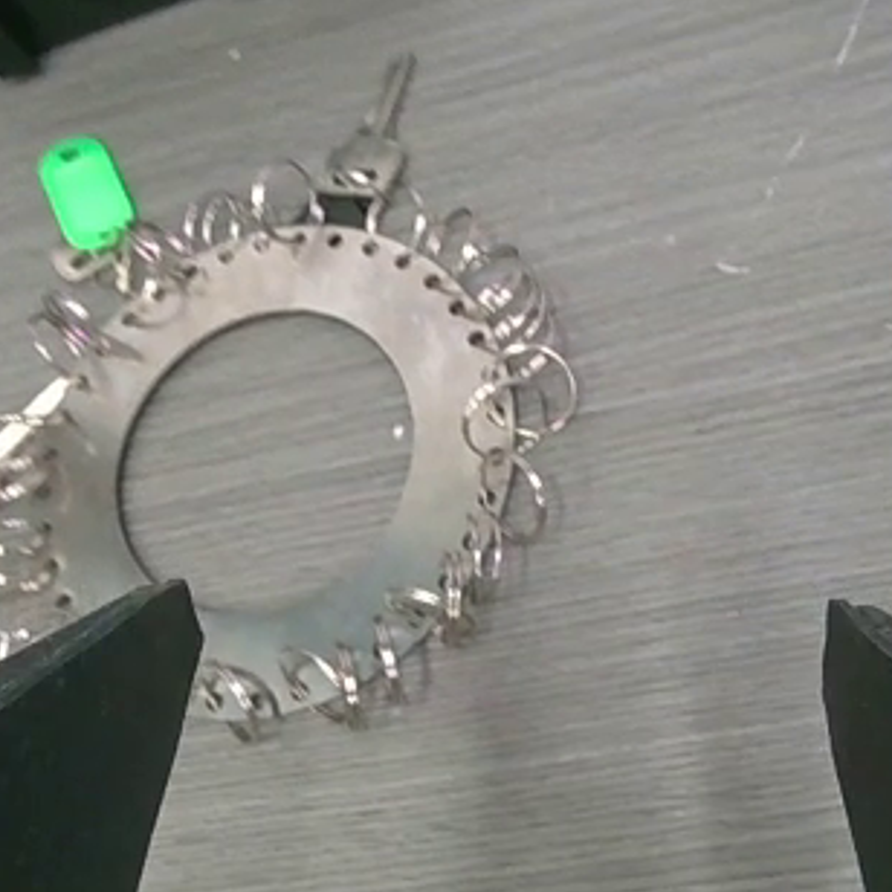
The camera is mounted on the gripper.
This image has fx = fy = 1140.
[request] With x increasing rightward in the image, would sorting the list [the green-headed key located at column 88, row 189, the plain silvery key located at column 369, row 166] by ascending x leave it unchanged?
[reply] Yes
[request] If this photo were rotated 90 degrees clockwise, would the plain silvery key located at column 369, row 166 end up below or above the green-headed key located at column 88, row 189?
[reply] Below
